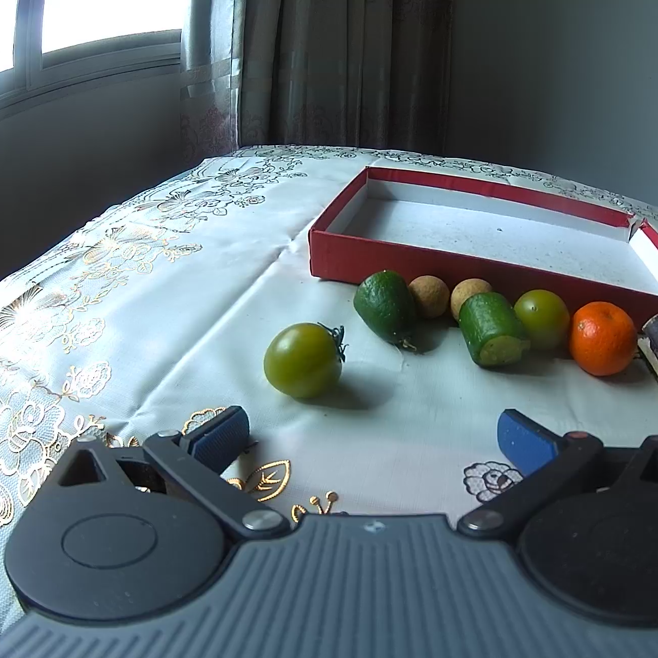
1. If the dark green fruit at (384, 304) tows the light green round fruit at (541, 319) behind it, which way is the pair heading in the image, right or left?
left
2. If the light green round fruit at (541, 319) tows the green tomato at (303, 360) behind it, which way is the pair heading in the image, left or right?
right
